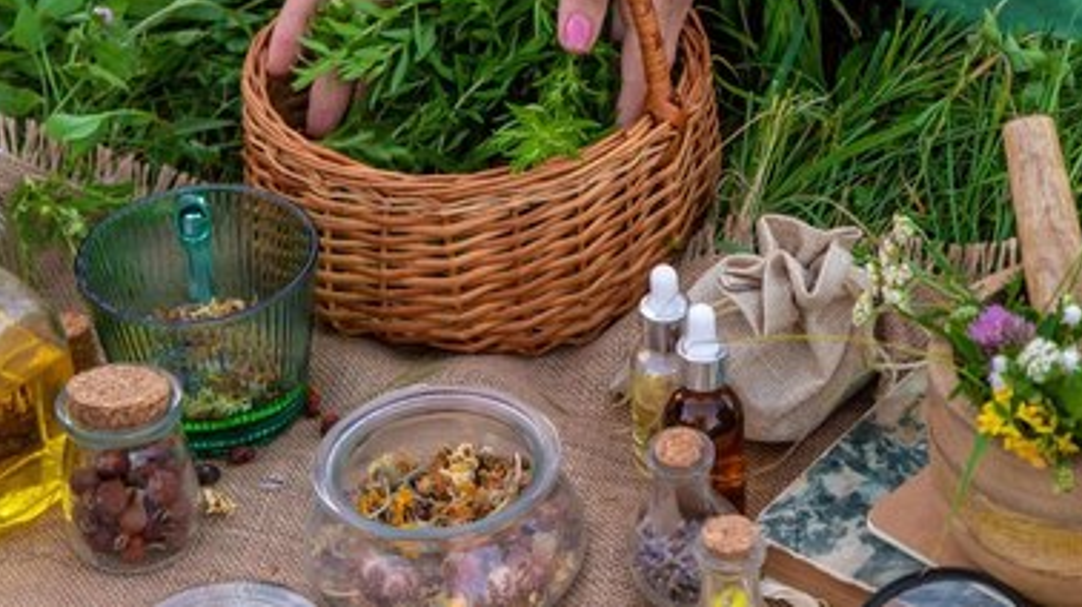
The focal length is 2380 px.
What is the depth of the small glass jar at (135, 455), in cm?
191.8
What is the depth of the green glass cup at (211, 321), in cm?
211.3
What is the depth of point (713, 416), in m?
1.903
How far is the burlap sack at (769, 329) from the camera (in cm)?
202.9
